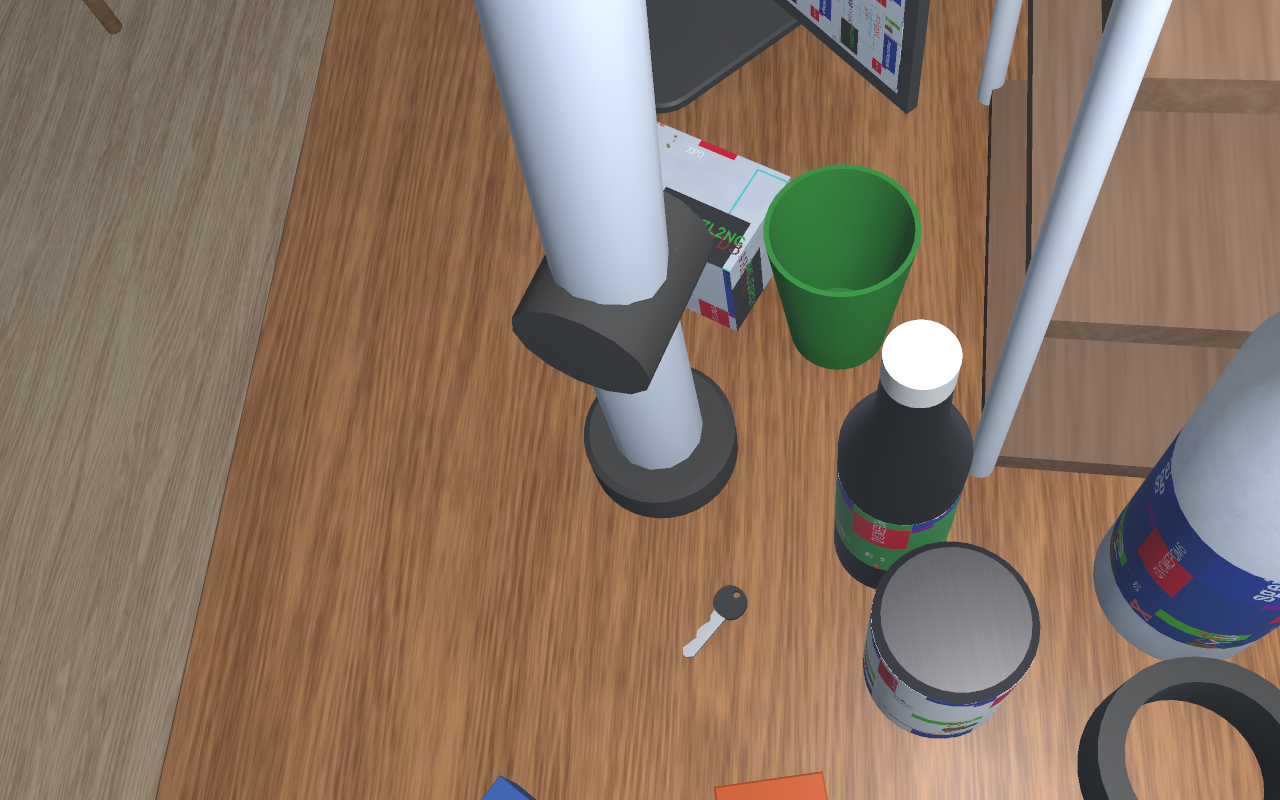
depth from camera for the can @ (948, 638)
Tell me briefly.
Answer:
Maybe 52.0 cm.
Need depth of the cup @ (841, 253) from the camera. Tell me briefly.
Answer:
Around 69.1 cm.
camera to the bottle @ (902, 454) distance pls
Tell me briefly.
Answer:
Somewhere near 49.4 cm.
